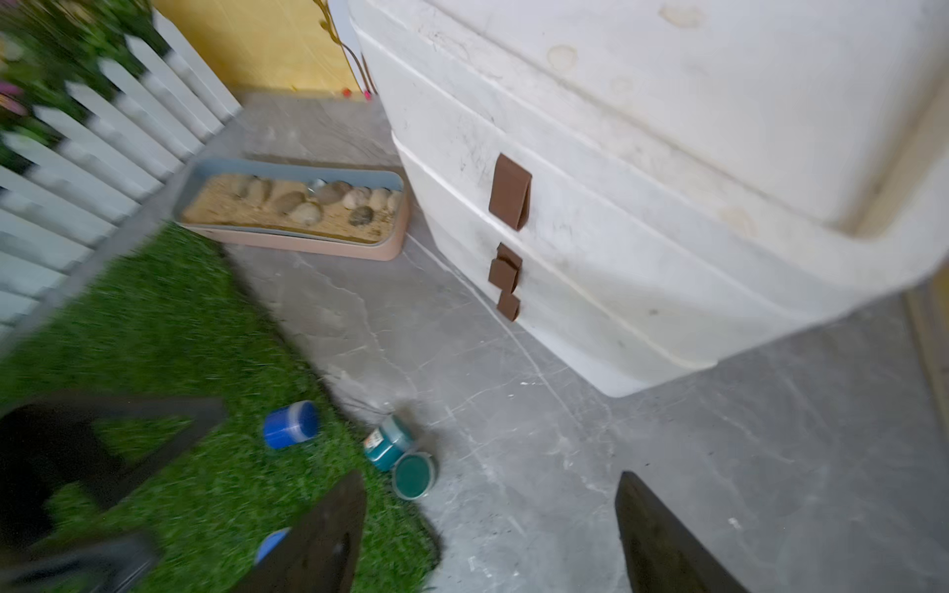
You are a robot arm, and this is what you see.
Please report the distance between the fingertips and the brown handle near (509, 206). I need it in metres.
0.131 metres
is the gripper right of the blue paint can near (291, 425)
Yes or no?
yes
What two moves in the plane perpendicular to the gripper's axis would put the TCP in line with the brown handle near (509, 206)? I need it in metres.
right: 0.012 metres and up: 0.048 metres
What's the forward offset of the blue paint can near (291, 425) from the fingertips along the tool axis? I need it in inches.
6.1 inches
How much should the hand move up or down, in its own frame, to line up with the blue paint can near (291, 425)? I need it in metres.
down: 0.142 metres
